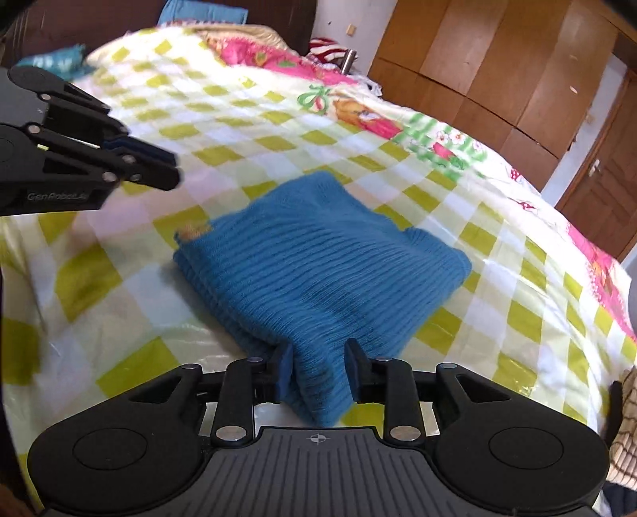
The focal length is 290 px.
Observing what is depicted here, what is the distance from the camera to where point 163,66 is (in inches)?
22.97

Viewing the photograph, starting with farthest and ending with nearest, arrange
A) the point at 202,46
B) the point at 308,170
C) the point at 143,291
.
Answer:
the point at 202,46 > the point at 308,170 > the point at 143,291

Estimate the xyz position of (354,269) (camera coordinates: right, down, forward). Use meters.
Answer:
(0.021, -0.003, 0.176)

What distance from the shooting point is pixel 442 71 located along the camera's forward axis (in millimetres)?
1737

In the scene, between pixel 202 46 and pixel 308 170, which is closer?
pixel 308 170

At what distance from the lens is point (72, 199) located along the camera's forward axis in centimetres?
8.2

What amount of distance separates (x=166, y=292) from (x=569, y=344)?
47.0 centimetres

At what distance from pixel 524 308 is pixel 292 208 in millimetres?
328

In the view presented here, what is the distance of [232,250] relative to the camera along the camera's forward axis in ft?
0.54

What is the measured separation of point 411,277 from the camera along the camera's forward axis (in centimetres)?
19.3

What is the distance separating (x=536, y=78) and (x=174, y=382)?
2.44 meters

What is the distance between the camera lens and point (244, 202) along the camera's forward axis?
0.31 metres

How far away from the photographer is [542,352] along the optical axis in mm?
273

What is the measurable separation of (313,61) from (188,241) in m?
1.66

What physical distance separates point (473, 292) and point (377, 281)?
0.21 metres

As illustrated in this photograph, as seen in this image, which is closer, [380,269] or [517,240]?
[380,269]

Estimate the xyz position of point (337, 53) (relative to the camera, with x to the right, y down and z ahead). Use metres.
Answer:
(0.105, -1.306, 1.400)

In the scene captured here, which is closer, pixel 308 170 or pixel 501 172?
pixel 308 170

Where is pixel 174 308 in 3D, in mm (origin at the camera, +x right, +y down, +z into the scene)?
(-104, 25, 194)

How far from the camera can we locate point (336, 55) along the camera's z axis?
140.3cm

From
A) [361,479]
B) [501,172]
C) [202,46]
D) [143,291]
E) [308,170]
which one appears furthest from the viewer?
[501,172]

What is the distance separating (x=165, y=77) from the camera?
0.56 metres

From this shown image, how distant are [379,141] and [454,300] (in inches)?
15.81
